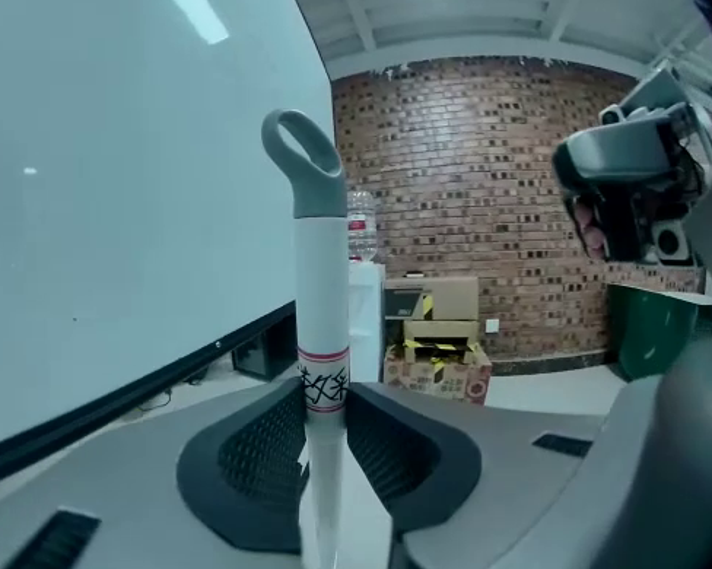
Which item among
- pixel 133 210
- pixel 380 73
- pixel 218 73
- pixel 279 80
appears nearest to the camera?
pixel 133 210

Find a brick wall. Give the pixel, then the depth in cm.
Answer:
(507, 190), 132.1 cm

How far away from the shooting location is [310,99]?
48.8 centimetres

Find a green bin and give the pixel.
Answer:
(651,323)

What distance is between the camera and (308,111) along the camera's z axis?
18.87 inches

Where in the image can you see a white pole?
[320,277]

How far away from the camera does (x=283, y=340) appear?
5.395 ft

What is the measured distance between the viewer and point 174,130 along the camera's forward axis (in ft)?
0.402

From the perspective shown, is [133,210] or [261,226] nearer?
[133,210]

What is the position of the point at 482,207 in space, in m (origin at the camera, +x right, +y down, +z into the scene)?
(0.881, -0.505, 1.385)

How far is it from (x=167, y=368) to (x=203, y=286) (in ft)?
0.268

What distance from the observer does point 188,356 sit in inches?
6.31

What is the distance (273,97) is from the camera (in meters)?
0.288

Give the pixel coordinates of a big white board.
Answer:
(82, 190)

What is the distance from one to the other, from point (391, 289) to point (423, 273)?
0.390 metres

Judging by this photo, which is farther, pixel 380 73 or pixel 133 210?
pixel 380 73

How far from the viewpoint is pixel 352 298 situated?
4.235 ft

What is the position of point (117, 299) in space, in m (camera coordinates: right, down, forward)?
(-0.156, 0.015, 0.096)

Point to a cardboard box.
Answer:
(438,352)

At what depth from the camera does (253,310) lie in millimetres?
266

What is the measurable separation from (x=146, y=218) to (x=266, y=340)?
148.7cm

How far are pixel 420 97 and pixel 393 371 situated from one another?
1944 millimetres
